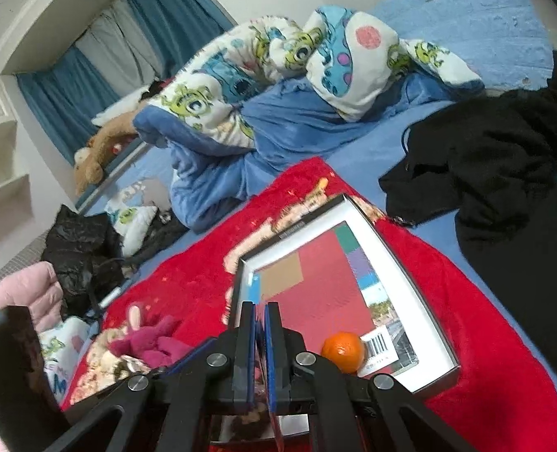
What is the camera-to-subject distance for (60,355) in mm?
532

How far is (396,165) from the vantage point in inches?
16.81

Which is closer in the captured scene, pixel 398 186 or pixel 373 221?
pixel 373 221

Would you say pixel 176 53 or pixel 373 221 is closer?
pixel 373 221

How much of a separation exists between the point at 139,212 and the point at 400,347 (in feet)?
4.628

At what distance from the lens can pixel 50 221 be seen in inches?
50.18

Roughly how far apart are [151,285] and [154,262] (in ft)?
0.990

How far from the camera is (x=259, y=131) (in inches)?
33.31

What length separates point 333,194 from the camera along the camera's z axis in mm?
493

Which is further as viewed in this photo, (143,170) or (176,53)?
(176,53)

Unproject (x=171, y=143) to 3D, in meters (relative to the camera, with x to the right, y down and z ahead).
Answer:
(-0.377, -0.303, 0.825)

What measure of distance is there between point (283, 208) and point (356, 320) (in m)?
0.373

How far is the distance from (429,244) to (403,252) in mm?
42

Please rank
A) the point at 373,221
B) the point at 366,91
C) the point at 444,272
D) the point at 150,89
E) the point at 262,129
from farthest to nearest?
the point at 150,89 > the point at 262,129 > the point at 366,91 > the point at 373,221 > the point at 444,272

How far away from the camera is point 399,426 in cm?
4.3

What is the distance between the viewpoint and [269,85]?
40.12 inches

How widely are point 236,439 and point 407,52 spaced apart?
999 millimetres

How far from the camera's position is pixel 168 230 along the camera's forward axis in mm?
1062

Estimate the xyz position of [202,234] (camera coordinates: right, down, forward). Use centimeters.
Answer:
(-27.0, 2.7, 87.9)

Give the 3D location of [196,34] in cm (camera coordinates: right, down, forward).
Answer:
(-56.4, -145.9, 143.0)

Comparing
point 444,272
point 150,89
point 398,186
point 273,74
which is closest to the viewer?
point 444,272

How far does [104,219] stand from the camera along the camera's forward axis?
1.217 m

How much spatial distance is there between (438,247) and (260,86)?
0.999 m
